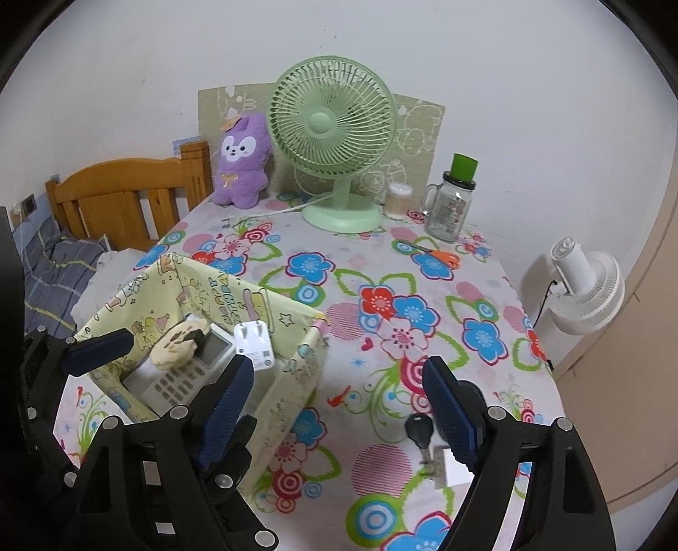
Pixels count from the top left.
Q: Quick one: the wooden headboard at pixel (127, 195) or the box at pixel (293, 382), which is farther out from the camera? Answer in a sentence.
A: Of the box at pixel (293, 382) and the wooden headboard at pixel (127, 195), the more remote from the camera is the wooden headboard.
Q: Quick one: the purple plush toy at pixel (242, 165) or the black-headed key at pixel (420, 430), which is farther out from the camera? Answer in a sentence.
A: Of the black-headed key at pixel (420, 430) and the purple plush toy at pixel (242, 165), the more remote from the camera is the purple plush toy.
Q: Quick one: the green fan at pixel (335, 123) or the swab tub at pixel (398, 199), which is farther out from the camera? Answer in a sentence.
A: Of the swab tub at pixel (398, 199) and the green fan at pixel (335, 123), the more remote from the camera is the swab tub.
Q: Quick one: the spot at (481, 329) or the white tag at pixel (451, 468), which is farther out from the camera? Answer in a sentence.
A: Of the white tag at pixel (451, 468) and the spot at (481, 329), the more remote from the camera is the spot at (481, 329).
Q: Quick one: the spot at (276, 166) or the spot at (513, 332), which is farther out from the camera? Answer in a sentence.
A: Of the spot at (513, 332) and the spot at (276, 166), the more remote from the camera is the spot at (276, 166).
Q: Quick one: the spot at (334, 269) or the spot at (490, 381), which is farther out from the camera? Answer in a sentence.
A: Of the spot at (490, 381) and the spot at (334, 269), the more remote from the camera is the spot at (334, 269).
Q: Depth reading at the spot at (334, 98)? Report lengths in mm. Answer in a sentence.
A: As far as I can tell, the spot at (334, 98) is 304 millimetres from the camera.
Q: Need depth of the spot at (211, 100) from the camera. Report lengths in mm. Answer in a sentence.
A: The distance between the lens and the spot at (211, 100) is 462 millimetres.
